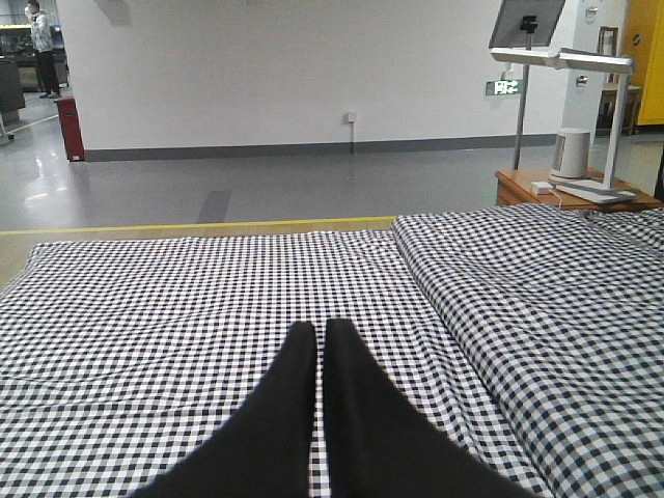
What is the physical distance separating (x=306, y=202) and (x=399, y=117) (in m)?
1.63

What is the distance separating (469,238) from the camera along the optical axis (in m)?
1.27

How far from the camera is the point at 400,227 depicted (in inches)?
54.94

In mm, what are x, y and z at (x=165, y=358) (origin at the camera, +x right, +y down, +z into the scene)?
(-281, 234, 933)

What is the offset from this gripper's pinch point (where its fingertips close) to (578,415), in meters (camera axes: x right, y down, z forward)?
(0.328, 0.208, 0.543)

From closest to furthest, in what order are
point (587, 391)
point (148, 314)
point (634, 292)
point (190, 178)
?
1. point (587, 391)
2. point (634, 292)
3. point (148, 314)
4. point (190, 178)

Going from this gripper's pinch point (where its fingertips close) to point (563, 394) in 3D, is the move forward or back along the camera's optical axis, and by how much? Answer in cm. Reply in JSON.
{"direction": "forward", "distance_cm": 58.3}

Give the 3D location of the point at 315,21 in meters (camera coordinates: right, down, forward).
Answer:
(-0.045, -1.697, 4.207)

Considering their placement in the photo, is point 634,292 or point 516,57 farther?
point 516,57

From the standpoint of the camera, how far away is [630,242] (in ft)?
3.86

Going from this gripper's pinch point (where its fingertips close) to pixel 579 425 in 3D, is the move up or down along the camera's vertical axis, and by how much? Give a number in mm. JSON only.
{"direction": "down", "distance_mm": 216}

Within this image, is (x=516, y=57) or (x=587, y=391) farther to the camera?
(x=516, y=57)

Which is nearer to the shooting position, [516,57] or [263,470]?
[263,470]

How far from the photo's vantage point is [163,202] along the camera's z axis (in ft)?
11.28

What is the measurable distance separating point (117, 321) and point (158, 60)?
3670 millimetres

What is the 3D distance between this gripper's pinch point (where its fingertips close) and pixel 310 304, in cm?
99.3

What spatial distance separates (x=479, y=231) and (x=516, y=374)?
1.866 ft

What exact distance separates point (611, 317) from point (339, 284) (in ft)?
1.80

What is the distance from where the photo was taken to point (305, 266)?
4.238ft

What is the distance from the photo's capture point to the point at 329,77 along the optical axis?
4.38m

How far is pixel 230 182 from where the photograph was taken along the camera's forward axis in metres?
3.86

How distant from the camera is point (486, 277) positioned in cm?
107.3

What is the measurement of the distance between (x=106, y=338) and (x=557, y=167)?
1.66 meters

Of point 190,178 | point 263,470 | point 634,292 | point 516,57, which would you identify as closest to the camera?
point 263,470

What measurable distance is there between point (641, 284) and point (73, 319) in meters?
1.12

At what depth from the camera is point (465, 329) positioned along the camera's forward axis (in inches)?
36.41

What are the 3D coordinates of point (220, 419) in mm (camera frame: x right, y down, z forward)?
(-152, 288, 782)
